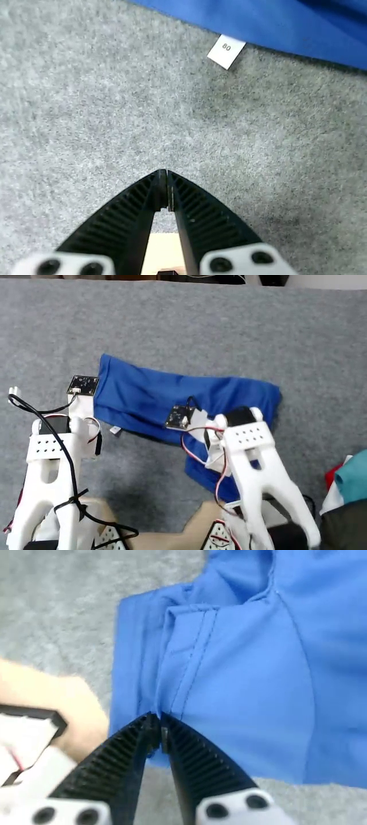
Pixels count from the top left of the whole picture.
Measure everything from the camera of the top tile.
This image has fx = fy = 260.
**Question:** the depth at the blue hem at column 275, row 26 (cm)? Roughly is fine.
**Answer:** Its depth is about 14 centimeters.

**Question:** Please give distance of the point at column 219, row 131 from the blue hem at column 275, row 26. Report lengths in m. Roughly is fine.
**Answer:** Best guess: 0.07 meters.

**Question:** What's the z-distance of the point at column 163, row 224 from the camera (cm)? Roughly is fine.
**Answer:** 19 centimeters or so.

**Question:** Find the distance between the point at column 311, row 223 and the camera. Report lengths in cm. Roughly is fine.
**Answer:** Approximately 18 centimeters.

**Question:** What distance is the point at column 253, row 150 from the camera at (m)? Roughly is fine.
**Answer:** About 0.16 meters.

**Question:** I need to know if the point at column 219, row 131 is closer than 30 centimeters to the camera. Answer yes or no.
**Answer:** yes

